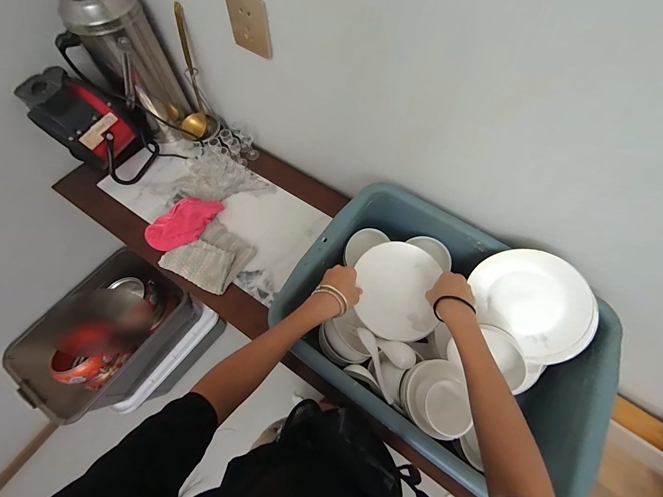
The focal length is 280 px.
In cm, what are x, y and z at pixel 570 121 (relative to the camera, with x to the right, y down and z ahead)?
(35.4, -18.9, 41.5)

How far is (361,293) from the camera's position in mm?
529

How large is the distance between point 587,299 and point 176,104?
3.480ft

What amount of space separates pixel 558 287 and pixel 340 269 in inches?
14.75

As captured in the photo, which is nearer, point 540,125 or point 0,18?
point 540,125

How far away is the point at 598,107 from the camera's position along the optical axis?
0.389 metres

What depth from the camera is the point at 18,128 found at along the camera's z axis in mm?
666

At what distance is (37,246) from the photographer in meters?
0.855

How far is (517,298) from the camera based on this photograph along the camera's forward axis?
0.511 m

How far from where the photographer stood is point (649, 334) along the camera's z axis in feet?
4.023

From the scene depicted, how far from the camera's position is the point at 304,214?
0.732 meters

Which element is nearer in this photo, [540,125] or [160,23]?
[540,125]

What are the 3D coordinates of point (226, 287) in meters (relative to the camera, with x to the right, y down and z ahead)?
(-0.238, 0.087, 0.632)

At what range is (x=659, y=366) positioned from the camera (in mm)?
1186

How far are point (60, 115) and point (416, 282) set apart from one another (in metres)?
0.830

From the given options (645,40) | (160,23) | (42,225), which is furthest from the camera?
(42,225)

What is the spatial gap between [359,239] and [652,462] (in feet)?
2.961

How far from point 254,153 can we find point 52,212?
2.104ft

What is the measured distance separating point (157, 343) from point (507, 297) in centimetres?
125.6

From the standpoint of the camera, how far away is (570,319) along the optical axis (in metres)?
0.477

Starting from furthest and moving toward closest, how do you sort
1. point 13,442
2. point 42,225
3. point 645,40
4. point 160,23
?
point 13,442 > point 42,225 > point 160,23 > point 645,40

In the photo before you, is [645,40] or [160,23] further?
[160,23]

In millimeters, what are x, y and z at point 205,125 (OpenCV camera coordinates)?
(-360, -350, 800)
